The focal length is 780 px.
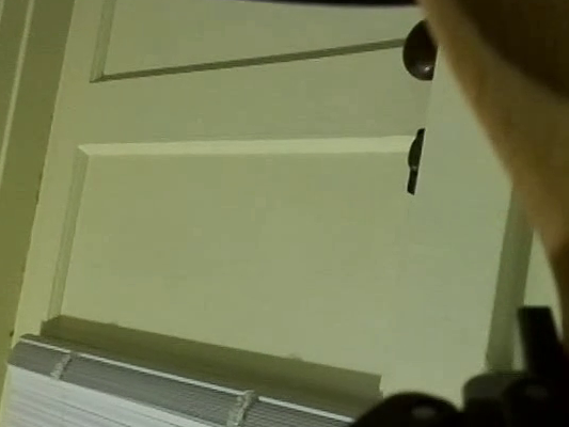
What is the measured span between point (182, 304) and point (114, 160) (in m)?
0.286

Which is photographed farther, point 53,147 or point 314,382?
point 53,147

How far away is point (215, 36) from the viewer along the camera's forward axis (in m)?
1.054

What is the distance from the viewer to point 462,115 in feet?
1.863

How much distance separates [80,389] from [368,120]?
0.547 metres

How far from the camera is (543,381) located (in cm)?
12.1

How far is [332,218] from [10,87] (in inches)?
26.39

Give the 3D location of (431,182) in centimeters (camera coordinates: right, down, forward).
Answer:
(11.0, -2.4, 58.1)

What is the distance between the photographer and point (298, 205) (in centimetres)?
88.7

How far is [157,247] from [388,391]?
21.94 inches

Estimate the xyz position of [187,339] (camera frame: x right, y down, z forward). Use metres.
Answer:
(-0.115, 0.156, 0.995)

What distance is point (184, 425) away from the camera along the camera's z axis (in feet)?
2.961

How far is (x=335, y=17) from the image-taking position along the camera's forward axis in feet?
2.887

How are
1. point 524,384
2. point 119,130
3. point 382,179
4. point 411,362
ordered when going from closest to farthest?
point 524,384 → point 411,362 → point 382,179 → point 119,130

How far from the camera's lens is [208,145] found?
1.027 metres

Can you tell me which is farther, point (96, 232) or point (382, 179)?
point (96, 232)

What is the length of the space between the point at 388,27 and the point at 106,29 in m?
0.582

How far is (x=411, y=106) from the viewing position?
772mm

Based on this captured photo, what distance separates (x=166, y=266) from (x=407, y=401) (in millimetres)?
957

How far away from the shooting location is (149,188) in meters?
1.118

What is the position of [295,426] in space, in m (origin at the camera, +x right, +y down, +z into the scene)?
(0.010, 0.209, 0.771)

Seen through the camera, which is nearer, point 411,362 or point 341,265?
point 411,362

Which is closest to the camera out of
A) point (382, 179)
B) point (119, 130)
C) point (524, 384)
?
point (524, 384)
